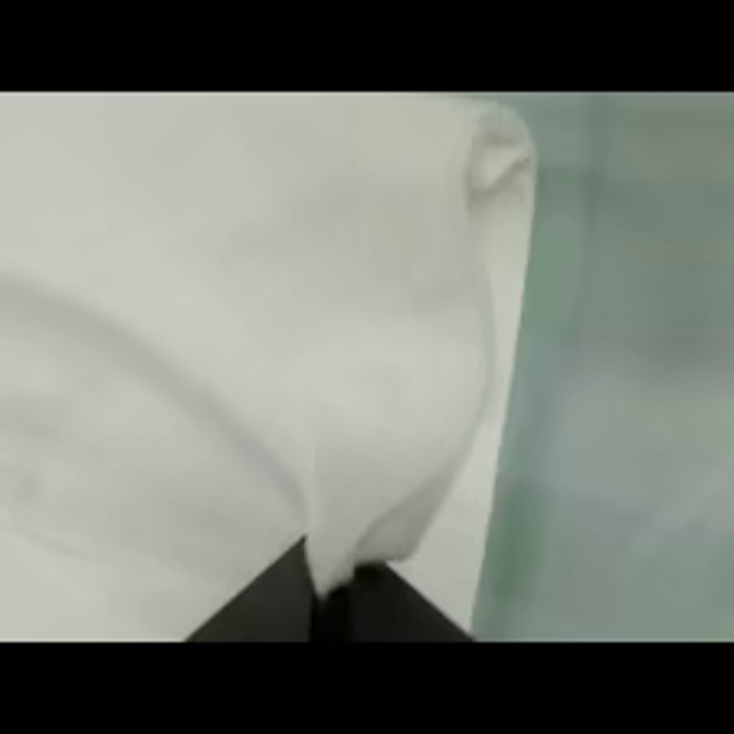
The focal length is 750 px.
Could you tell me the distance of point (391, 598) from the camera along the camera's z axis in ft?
0.489

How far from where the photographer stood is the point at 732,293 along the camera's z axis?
5.76 inches

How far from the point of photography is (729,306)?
0.484 ft
